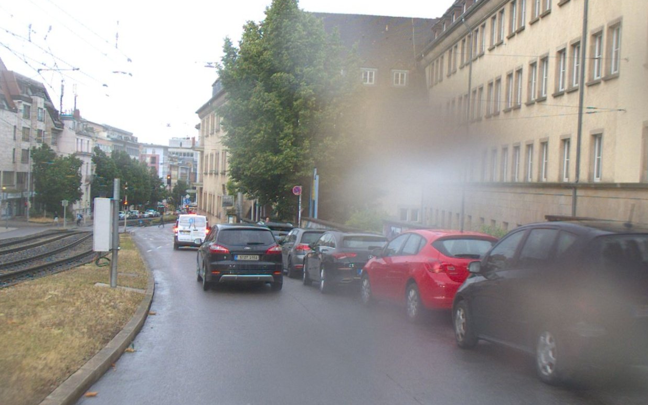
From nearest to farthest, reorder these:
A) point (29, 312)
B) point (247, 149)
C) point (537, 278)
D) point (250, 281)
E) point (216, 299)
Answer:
point (537, 278), point (29, 312), point (216, 299), point (250, 281), point (247, 149)

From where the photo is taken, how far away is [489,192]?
49817mm

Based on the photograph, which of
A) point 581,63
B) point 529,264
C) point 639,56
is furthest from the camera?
point 581,63

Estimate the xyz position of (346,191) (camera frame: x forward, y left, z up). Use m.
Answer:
(48.42, -1.30, 0.62)

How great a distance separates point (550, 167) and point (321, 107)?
16.0 metres

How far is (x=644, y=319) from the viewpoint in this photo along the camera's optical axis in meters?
7.98

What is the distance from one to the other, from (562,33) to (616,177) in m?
9.33

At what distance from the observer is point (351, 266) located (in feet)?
60.0

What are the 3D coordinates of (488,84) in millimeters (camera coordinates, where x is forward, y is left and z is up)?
(51482, -9987, 6807)

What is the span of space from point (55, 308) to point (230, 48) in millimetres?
42744

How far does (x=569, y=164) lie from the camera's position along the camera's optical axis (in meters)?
37.4

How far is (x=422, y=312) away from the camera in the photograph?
1322 centimetres

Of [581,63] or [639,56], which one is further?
[581,63]

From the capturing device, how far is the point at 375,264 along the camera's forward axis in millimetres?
15776

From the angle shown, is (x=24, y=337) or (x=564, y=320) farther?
(x=24, y=337)

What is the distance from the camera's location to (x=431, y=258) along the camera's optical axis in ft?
44.3

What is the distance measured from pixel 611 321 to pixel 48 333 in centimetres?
621

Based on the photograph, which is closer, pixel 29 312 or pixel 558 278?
pixel 558 278

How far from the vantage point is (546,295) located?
8414mm

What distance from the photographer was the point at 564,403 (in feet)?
24.4

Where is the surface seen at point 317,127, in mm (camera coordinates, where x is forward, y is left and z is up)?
(49535, 369, 4162)

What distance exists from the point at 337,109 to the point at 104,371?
130ft

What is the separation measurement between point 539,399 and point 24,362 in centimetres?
475
